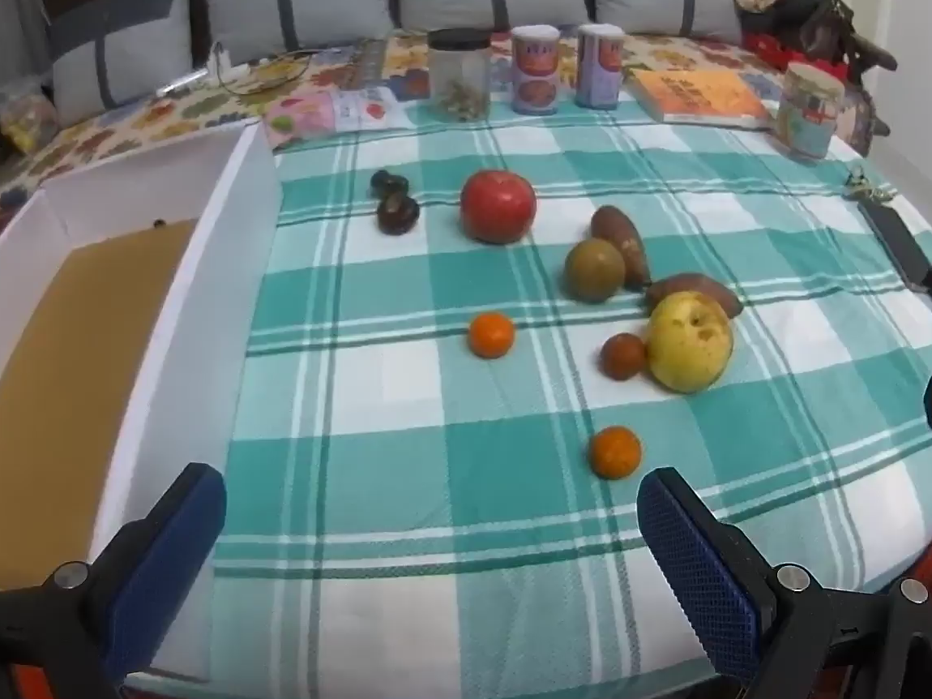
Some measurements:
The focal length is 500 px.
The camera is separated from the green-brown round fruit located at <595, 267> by 358mm.
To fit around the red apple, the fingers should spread 65mm.
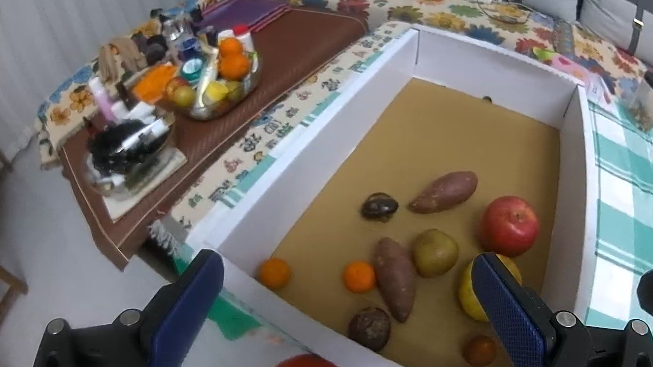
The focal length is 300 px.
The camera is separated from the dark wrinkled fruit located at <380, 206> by 335mm.
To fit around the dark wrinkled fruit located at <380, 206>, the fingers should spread 35mm.
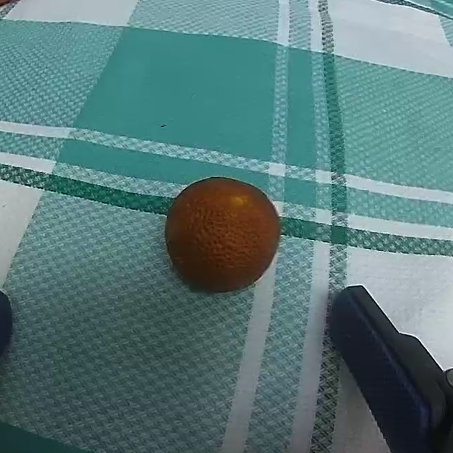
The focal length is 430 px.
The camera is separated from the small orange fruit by 105mm.
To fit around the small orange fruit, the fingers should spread 30mm.
